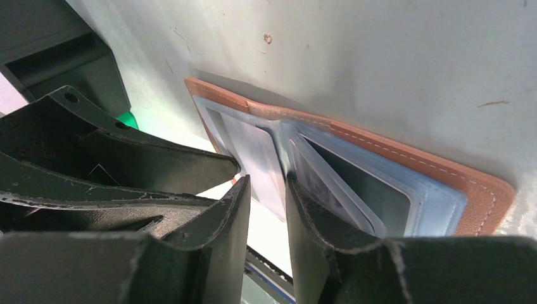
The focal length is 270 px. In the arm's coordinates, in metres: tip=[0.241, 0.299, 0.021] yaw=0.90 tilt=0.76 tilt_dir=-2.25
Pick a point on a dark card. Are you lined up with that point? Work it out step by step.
Dark card: at (354, 183)
Spot straight below the gripper: (277, 174)
Gap right in the picture ≈ 0.041 m
Gap up in the picture ≈ 0.034 m (measured in the arm's xy plane; from this camera angle, the point appears below the landing spot)
Picture right, in the arm's axes = (cos(yaw), sin(yaw)) = (cos(0.90), sin(0.90)) = (0.622, 0.783)
Picture up, in the arm's axes = (-sin(yaw), cos(yaw)) = (-0.783, 0.622)
Move = gap right × picture right + gap up × picture up = 0.041 × (0.622, 0.783) + 0.034 × (-0.783, 0.622) = (-0.001, 0.053) m
New position = tip + move = (0.241, 0.299) + (-0.001, 0.053) = (0.240, 0.352) m
Distance to move = √((-0.001)² + 0.053²) = 0.053 m
Lined up (within 0.02 m)? 0.053 ≥ 0.02, so no
